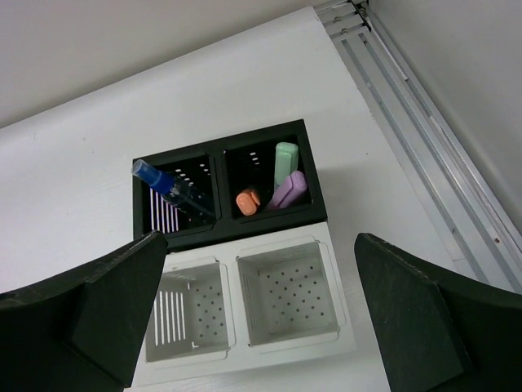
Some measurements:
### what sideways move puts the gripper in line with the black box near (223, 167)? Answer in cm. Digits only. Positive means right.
-3.5

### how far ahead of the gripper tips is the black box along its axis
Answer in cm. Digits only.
14.8

